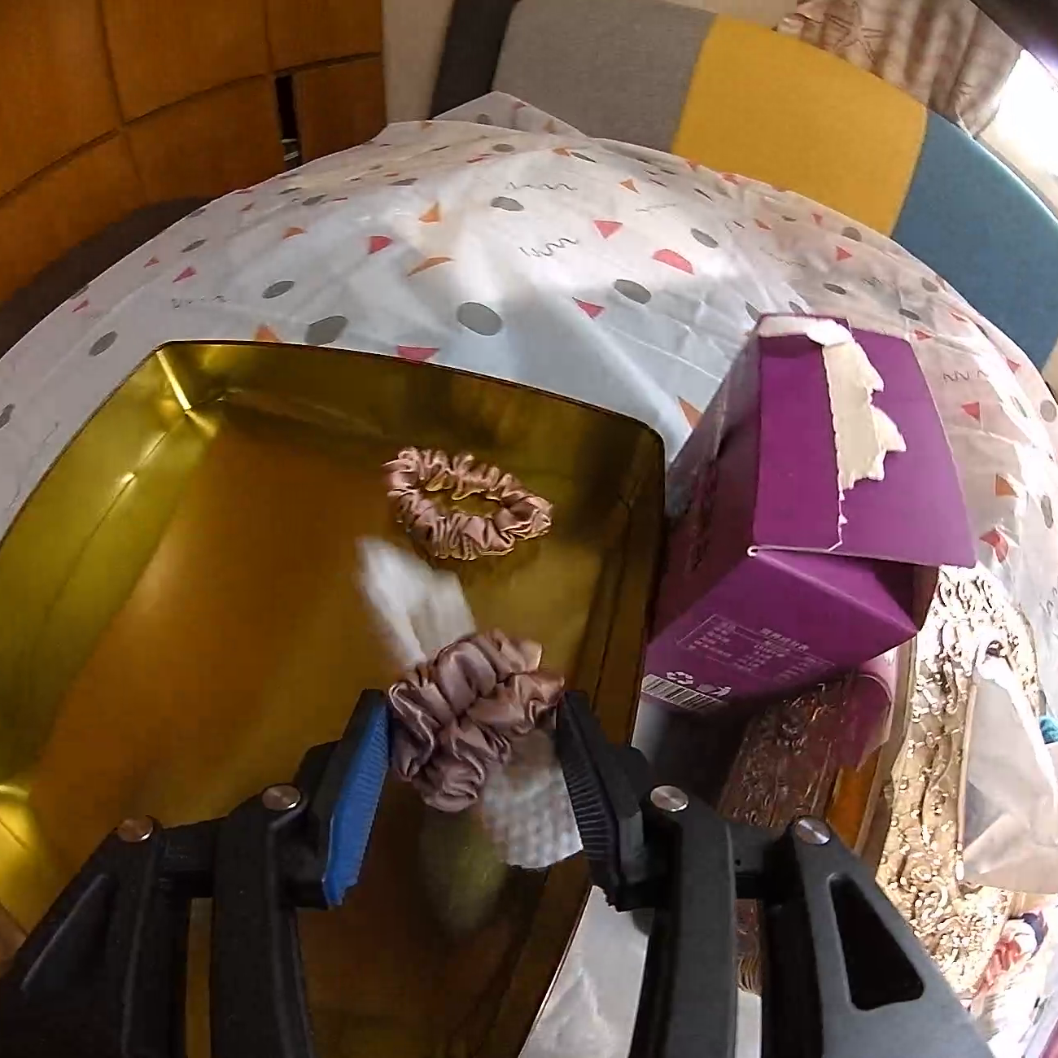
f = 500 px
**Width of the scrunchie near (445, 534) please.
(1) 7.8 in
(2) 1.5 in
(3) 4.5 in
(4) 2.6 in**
4

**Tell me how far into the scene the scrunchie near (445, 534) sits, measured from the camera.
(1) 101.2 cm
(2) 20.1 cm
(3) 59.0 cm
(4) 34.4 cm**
2

